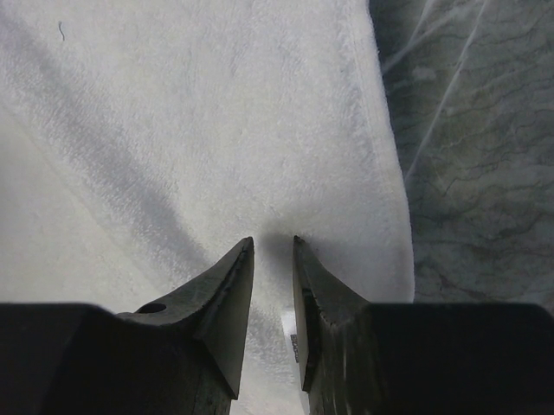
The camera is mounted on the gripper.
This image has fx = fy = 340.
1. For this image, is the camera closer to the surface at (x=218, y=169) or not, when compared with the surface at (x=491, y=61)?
No
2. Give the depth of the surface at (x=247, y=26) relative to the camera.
152 mm
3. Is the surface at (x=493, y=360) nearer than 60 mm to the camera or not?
Yes
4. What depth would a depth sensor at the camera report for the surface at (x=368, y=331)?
35 mm
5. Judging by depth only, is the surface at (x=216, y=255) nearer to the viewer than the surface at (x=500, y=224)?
No
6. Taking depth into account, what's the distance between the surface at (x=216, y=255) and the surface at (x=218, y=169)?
45 mm
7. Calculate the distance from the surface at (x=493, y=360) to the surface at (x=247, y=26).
159 mm
